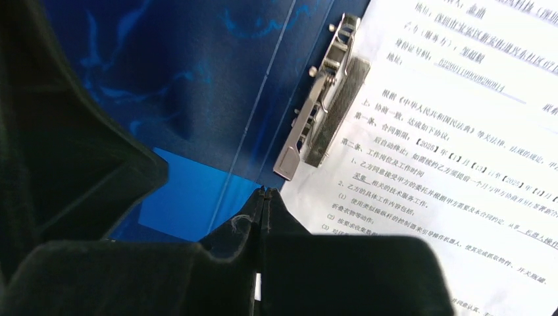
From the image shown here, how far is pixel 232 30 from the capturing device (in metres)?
0.156

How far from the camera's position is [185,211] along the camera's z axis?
0.700 feet

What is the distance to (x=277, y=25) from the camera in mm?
153

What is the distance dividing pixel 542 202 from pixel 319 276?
8.87 inches

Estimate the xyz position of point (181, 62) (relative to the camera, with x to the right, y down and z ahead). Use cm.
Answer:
(-5.7, -5.7, 16.5)

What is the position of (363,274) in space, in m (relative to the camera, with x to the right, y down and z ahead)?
(0.009, 0.012, 0.031)

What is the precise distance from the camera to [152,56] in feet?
0.539

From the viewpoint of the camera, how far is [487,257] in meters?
0.203

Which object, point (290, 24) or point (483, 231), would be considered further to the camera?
point (483, 231)

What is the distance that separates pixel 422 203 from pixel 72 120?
0.198m

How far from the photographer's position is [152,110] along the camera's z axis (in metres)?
0.179

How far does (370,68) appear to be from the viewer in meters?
0.159

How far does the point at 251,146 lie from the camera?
0.186 meters

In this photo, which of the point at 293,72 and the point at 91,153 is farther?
the point at 293,72

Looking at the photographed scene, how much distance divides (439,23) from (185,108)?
150 millimetres

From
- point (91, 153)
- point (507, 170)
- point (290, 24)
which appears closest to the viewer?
point (91, 153)

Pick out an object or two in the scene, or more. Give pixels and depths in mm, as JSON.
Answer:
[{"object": "silver metal spring clip", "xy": [316, 125], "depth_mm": 174}, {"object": "files", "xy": [447, 131], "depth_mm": 173}]

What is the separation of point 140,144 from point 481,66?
0.180 meters
